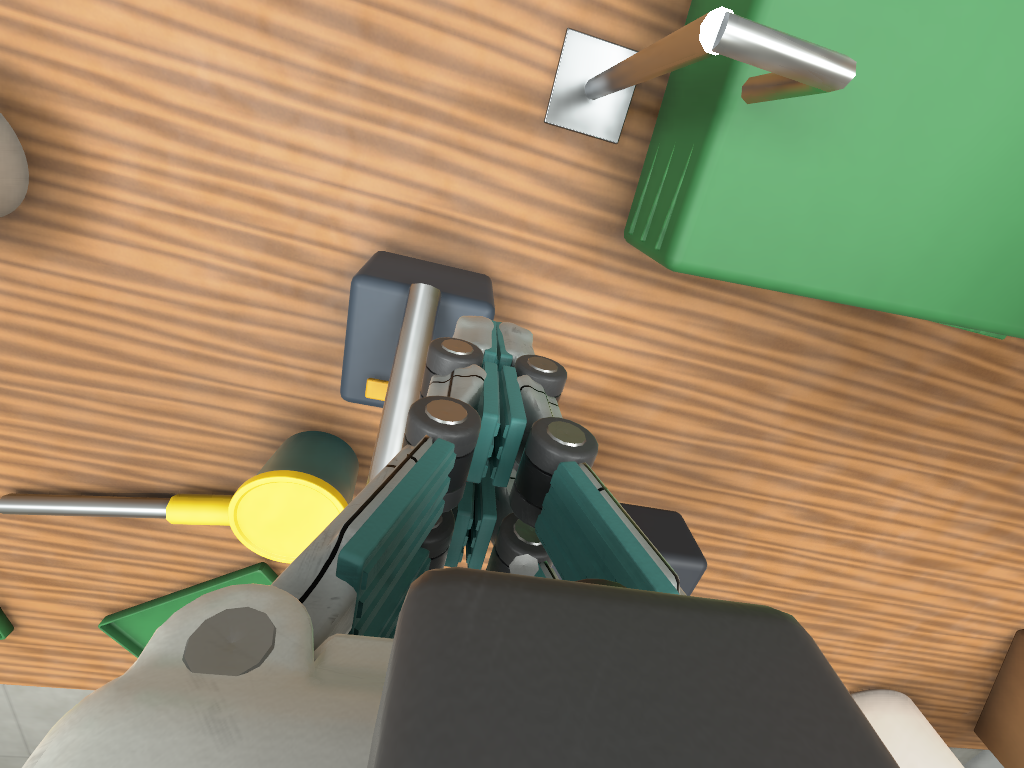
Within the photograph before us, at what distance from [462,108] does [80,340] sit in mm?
380

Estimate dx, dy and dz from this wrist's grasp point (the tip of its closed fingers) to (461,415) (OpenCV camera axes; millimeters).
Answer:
(0, -1, -56)

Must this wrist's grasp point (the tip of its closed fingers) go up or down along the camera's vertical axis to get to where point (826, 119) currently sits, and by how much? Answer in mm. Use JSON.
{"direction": "up", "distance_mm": 157}

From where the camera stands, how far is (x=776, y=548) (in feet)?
1.912

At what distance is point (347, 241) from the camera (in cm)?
38.0

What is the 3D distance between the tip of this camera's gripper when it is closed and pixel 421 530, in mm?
68

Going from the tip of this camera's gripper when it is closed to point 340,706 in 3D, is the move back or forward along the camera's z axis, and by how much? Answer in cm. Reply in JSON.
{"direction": "back", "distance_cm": 10.7}

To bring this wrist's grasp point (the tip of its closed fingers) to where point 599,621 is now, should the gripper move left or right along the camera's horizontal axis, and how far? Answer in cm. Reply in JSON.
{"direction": "right", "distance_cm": 1.6}

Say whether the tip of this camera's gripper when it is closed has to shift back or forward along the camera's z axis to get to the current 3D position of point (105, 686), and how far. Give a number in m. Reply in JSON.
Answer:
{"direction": "back", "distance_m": 0.109}

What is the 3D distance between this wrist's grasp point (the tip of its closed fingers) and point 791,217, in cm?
25.3

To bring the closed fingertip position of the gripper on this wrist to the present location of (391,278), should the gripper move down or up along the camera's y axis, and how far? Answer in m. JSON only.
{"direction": "up", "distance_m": 0.079}

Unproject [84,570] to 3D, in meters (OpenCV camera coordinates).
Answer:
(-0.480, 0.209, 0.522)

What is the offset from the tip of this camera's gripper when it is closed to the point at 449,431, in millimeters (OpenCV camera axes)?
(-2, 2, -61)

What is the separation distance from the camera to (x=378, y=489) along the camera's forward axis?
0.234 feet

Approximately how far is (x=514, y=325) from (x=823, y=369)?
444 millimetres

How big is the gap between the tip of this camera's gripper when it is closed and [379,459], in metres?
0.148

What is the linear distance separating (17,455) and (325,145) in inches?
16.98

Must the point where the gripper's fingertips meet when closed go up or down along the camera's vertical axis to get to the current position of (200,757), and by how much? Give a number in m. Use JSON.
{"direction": "down", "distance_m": 0.022}

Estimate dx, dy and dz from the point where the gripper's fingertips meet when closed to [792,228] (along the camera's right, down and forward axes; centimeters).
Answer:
(18.5, -10.4, 14.0)

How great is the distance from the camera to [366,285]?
12.14 inches
